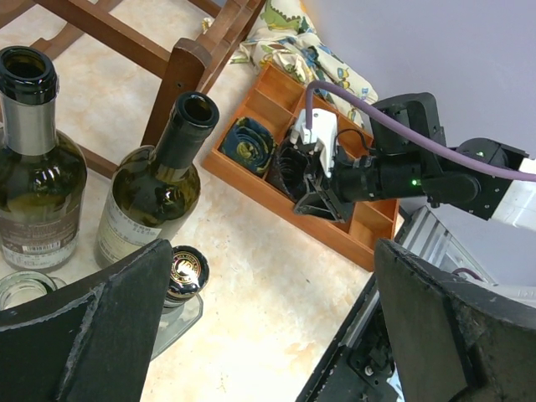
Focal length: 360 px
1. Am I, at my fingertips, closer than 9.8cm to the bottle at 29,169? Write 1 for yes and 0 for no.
0
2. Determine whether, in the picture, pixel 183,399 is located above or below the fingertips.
below
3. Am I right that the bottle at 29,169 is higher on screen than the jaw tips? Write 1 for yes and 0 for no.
1
